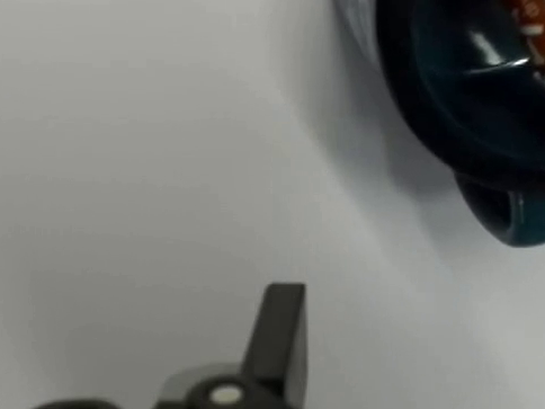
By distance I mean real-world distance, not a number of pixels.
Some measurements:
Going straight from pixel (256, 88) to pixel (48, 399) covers 148 millimeters.
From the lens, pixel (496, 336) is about 346 millimeters away.
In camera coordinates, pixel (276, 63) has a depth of 290 millimeters.
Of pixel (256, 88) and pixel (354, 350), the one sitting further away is pixel (354, 350).
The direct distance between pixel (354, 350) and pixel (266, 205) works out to 76 millimeters.
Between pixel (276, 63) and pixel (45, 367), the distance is 147 millimeters.
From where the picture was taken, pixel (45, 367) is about 328 millimeters away.
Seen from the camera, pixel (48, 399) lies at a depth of 334 millimeters.
